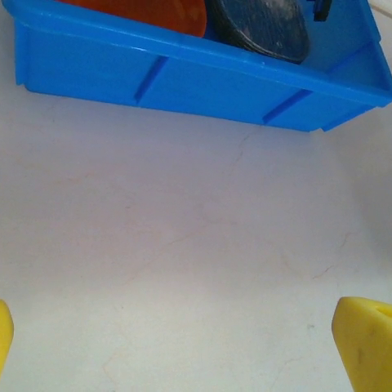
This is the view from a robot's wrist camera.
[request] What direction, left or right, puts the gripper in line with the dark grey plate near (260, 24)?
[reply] Right
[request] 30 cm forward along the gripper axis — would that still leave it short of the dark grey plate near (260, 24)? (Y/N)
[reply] Y
